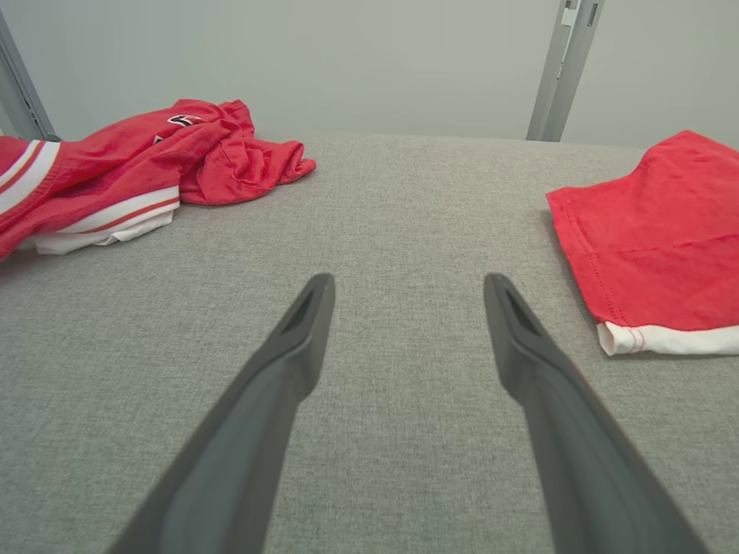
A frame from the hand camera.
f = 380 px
Depth reading at the shorts at pixel [716, 231] in inches? Round it.
9

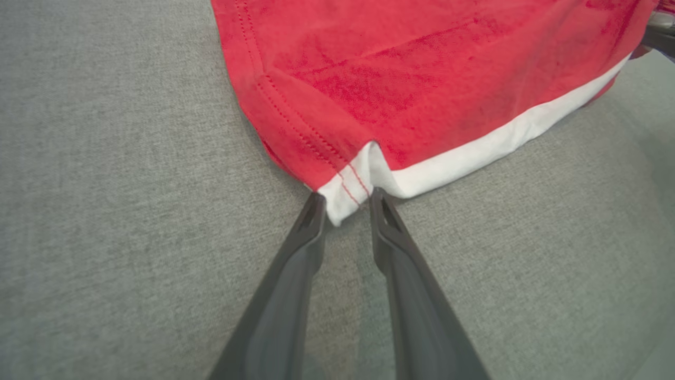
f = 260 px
Depth reading at the spot at [480, 272] in inches? Round it.
4

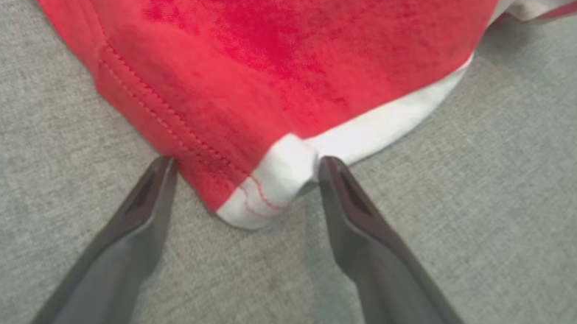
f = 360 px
Depth reading at the spot at [138, 8] in inches? Round it.
4

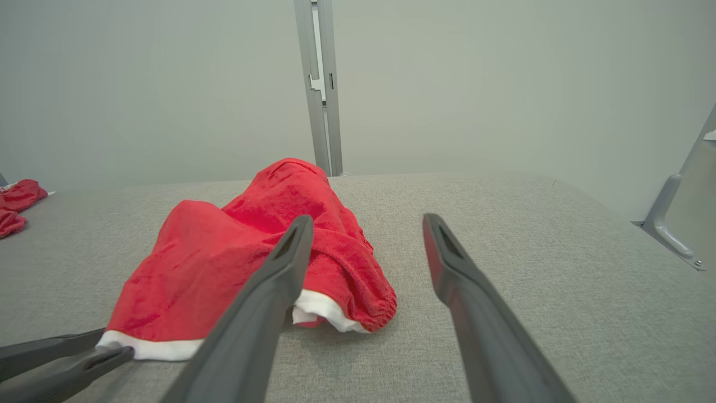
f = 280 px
Depth reading at the metal post at pixel [319, 83] in inches? Round it.
27

